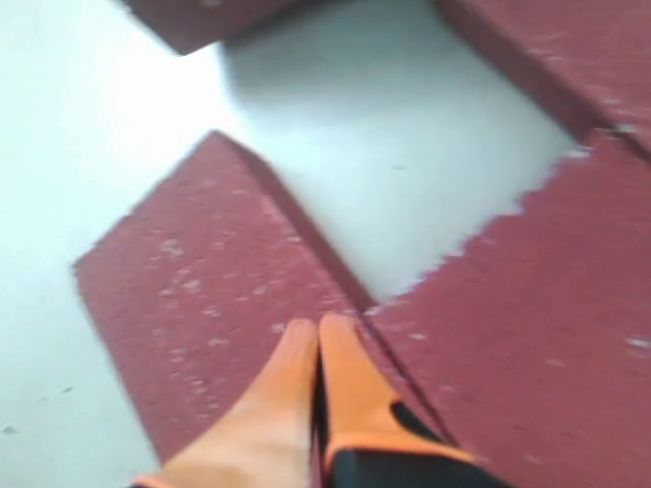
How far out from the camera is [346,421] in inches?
2.93

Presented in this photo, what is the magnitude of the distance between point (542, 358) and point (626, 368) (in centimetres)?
2.4

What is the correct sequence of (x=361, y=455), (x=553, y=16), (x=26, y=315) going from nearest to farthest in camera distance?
(x=361, y=455), (x=553, y=16), (x=26, y=315)

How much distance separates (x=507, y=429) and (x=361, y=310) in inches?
2.66

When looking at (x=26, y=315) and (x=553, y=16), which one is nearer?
(x=553, y=16)

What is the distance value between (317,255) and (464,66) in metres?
0.125

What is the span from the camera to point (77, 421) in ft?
0.992

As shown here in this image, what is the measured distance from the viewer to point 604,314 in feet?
0.550

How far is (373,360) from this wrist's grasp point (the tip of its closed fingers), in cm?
7.7

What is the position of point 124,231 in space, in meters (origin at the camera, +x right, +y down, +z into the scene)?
(-0.098, 0.004, 0.248)

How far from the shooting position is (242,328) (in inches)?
8.43

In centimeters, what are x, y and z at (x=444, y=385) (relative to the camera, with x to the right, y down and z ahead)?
(4.3, 5.9, 18.2)

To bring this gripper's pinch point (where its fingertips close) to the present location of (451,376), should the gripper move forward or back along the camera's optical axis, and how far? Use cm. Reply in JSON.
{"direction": "forward", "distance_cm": 6.1}

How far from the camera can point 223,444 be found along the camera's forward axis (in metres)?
0.068

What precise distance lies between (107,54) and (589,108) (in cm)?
30.9

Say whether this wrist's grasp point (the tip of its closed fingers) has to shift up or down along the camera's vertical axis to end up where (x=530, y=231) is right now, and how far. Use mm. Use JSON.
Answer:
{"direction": "up", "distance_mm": 29}

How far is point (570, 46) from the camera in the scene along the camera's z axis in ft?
0.623

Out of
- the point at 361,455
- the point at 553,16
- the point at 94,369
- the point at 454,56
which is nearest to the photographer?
the point at 361,455

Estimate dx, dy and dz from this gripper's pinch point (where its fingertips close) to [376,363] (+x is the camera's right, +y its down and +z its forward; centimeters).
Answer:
(2.1, 2.2, 7.1)

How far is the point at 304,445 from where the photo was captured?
6.8cm

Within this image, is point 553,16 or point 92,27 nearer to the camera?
point 553,16

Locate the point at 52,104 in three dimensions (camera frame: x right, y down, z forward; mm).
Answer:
(-196, -86, 366)

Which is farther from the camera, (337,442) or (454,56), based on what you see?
(454,56)

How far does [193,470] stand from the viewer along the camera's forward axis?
6.1 centimetres

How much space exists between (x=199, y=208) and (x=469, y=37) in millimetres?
151

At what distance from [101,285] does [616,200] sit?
0.227m

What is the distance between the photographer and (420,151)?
254mm
